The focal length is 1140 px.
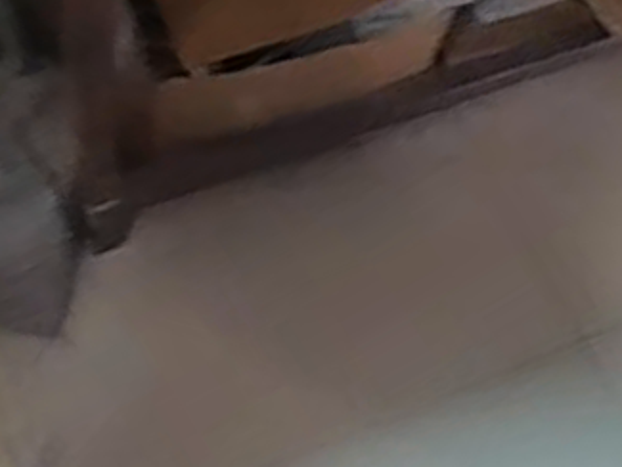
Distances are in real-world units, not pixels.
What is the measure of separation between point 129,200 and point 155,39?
25.2 centimetres

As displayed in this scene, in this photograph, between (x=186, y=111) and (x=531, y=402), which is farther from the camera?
(x=531, y=402)

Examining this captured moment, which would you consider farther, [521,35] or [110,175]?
[521,35]

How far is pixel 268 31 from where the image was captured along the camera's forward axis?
168.8 centimetres

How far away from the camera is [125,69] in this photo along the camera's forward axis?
5.155 feet

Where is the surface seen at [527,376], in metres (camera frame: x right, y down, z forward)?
(0.335, 0.222, 1.802)

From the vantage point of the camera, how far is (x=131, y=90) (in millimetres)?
1571

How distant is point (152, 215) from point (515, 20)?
685 millimetres

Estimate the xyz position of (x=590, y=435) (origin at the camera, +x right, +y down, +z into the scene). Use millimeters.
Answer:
(425, 309, 1772)

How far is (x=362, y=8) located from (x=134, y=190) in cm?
42.1

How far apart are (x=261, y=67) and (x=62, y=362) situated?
1.747 feet

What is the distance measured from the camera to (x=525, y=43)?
188.4 cm

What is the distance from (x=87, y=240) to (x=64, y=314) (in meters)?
0.122

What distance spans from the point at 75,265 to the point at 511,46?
0.783 meters

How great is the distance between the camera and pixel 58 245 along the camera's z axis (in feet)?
5.417

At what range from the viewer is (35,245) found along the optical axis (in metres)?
1.627

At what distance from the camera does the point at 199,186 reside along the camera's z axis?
172.9 cm

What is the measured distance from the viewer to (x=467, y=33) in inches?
76.63

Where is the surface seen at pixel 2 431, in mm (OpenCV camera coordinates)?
(-445, 286, 1615)

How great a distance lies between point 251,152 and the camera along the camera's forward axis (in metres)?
1.794

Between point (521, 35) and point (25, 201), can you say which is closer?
point (25, 201)
